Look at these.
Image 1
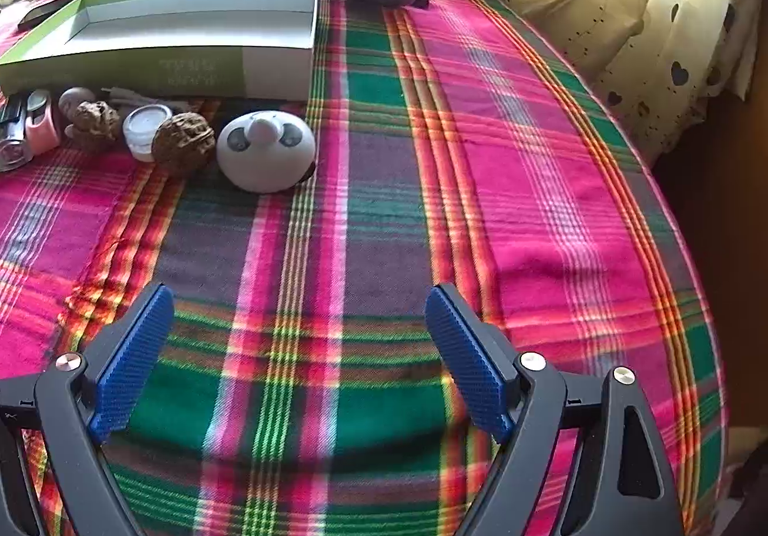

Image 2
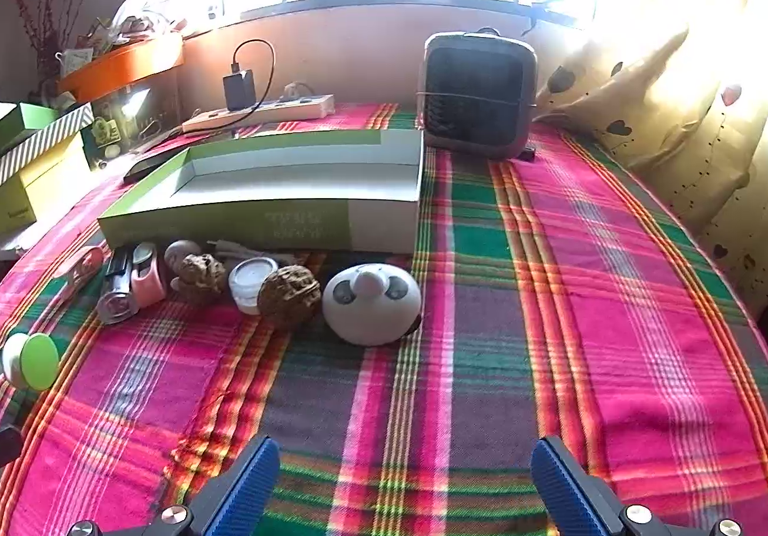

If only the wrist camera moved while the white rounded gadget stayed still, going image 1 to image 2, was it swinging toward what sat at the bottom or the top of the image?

the top

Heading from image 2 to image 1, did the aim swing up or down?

down

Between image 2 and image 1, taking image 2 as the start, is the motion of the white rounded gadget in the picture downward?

no

